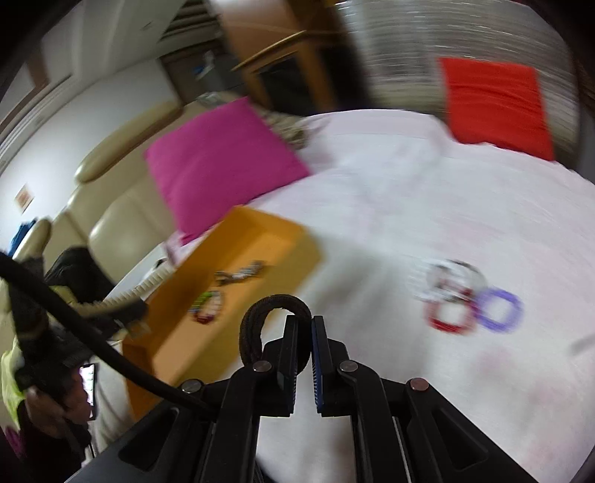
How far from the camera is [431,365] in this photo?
18.0cm

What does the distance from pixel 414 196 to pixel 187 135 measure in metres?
0.591

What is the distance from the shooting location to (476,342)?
0.560ft

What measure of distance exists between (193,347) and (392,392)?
329 mm

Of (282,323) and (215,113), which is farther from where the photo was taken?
(215,113)

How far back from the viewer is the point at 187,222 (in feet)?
1.736

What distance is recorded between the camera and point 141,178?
58.6cm

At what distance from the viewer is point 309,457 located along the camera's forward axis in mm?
166

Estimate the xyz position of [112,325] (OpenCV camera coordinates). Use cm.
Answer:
(-18.0, 6.1, 15.7)

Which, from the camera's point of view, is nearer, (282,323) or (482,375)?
(482,375)

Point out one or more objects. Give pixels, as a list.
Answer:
- black hair tie (260, 315)

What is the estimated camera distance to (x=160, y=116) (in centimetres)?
62.6

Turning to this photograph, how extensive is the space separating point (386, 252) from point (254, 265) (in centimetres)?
19.1

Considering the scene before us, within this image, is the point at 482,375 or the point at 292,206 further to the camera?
the point at 292,206

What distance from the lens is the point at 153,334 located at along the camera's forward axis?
1.196 feet

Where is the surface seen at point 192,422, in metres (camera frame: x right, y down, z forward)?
(-0.032, 0.048, 0.049)

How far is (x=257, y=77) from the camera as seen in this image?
0.813 metres

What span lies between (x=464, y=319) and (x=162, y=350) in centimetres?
46.3
